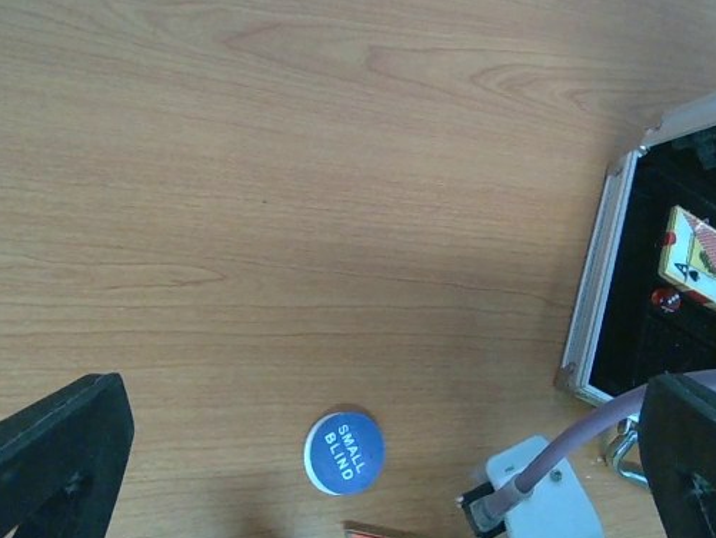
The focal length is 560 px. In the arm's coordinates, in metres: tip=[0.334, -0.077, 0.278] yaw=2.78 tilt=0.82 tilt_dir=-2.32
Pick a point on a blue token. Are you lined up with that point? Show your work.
Blue token: pixel (346, 447)
Spot straight below the gripper: (217, 393)
Gap right in the picture ≈ 0.078 m
Gap up in the picture ≈ -0.031 m
Picture right, in the arm's axes = (cos(yaw), sin(yaw)) = (cos(2.78), sin(2.78)) = (-0.935, 0.354)
Picture up, in the arm's axes = (-sin(yaw), cos(yaw)) = (-0.354, -0.935)
Move = gap right · picture right + gap up · picture up = 0.078 · (-0.935, 0.354) + (-0.031) · (-0.354, -0.935) = (-0.062, 0.057) m
New position = tip + move = (0.334, -0.077) + (-0.062, 0.057) = (0.272, -0.020) m
Distance to move = √((-0.062)² + 0.057²) = 0.084 m
Lined up (within 0.02 m)? 0.084 ≥ 0.02, so no
